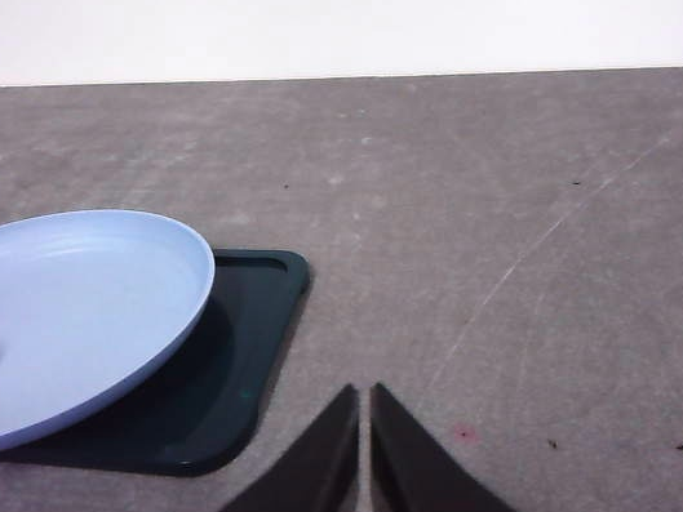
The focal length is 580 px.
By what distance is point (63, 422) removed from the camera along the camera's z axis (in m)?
0.244

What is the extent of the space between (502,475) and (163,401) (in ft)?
0.513

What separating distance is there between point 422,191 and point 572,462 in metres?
0.250

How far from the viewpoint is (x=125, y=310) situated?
332 mm

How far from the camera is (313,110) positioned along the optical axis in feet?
2.012

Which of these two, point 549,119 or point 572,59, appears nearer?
point 549,119

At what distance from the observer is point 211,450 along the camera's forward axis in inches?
9.80

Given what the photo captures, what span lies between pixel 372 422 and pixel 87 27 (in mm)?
737

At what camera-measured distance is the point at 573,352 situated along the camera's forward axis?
289 millimetres

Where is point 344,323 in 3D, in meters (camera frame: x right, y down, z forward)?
(0.001, 0.037, 0.323)

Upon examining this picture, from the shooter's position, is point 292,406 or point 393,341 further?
point 393,341

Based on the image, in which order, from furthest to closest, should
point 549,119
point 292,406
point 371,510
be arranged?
point 549,119
point 292,406
point 371,510

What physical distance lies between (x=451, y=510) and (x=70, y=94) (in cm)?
75.5

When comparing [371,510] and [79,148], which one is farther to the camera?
[79,148]

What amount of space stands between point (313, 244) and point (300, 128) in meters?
0.215

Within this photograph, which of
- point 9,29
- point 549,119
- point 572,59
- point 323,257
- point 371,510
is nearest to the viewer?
point 371,510

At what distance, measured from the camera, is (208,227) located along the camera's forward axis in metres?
0.423

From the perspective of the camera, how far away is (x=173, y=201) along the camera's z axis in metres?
0.460

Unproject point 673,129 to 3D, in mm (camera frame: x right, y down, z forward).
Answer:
(292, -111, 508)

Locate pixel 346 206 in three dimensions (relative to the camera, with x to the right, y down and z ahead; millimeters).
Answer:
(4, -37, 434)

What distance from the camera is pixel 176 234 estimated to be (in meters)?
0.362

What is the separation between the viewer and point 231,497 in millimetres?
237

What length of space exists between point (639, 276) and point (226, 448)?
0.250 m
